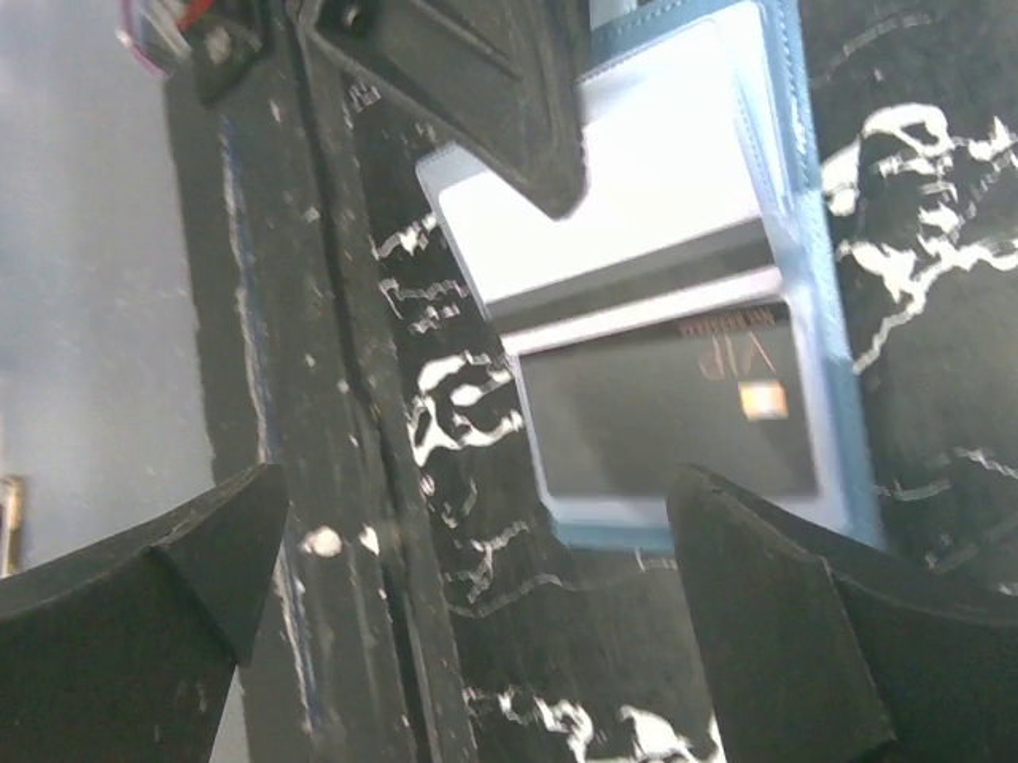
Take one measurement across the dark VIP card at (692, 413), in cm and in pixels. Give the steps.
Physical size ≈ 8.5 cm
Opposite edges: (535, 438), (802, 396)
Apparent size = √((802 − 535)² + (438 − 396)²) = 270 px
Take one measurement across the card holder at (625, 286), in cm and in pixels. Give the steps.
Physical size ≈ 10.0 cm
Opposite edges: (490, 317), (833, 262)
Apparent size = √((833 − 490)² + (317 − 262)²) = 347 px
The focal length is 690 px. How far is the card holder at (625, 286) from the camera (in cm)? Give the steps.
Depth = focal length × physical size ÷ apparent size = 690 × 10.0 ÷ 347 = 19.9 cm
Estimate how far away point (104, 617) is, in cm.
7.8
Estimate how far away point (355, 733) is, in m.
0.313
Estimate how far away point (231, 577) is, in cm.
11.6
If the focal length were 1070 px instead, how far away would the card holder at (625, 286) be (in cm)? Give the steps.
Depth = focal length × physical size ÷ apparent size = 1070 × 10.0 ÷ 347 = 30.8 cm
